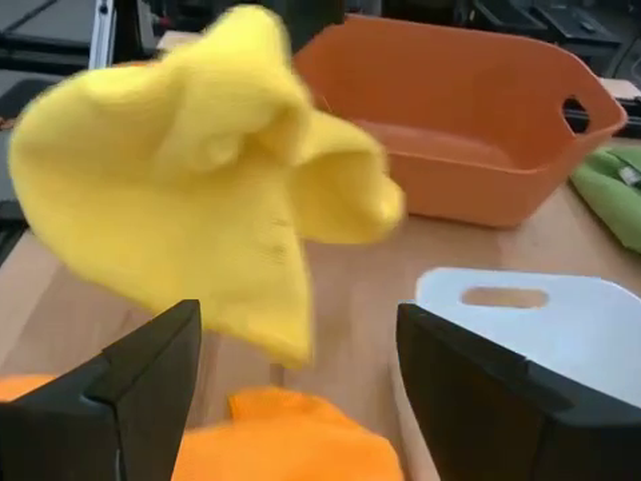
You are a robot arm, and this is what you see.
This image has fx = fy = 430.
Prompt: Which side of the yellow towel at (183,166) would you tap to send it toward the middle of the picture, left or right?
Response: left

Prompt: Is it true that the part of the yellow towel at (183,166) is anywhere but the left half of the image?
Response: no

